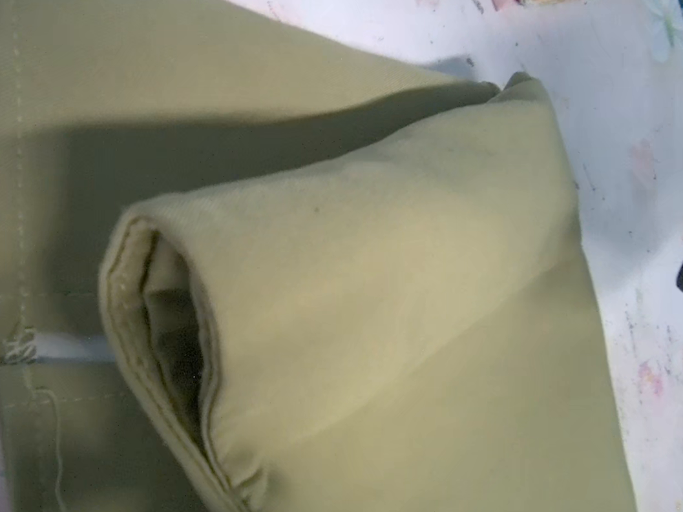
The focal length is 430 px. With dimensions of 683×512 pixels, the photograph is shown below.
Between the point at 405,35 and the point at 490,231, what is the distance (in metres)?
0.100

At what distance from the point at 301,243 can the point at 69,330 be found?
0.057 meters

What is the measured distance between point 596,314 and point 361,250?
17.3 centimetres

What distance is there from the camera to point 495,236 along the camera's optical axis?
146 mm

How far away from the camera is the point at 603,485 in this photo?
0.656 feet

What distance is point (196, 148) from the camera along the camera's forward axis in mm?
116

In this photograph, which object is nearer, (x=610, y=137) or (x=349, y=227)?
(x=349, y=227)

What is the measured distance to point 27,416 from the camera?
0.085 meters

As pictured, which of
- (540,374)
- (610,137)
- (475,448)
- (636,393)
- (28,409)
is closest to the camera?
(28,409)

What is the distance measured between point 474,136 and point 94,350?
134 millimetres

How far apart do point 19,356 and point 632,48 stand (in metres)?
0.412

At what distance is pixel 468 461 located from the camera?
139mm

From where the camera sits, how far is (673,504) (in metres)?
0.273

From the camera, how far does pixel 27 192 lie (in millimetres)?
93

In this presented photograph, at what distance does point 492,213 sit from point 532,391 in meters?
0.072

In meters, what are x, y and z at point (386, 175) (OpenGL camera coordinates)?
(0.010, 0.018, -0.116)

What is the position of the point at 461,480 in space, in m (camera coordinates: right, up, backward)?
(0.037, -0.066, -0.134)

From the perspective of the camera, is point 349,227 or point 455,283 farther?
point 455,283

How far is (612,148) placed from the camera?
30.9 centimetres

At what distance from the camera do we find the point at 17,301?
8.9cm

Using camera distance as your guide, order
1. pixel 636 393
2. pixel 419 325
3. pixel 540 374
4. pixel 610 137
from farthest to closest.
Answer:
pixel 610 137
pixel 636 393
pixel 540 374
pixel 419 325

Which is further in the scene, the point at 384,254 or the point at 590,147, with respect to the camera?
the point at 590,147

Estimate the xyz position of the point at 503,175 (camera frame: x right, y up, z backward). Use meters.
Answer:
(0.053, 0.024, -0.158)
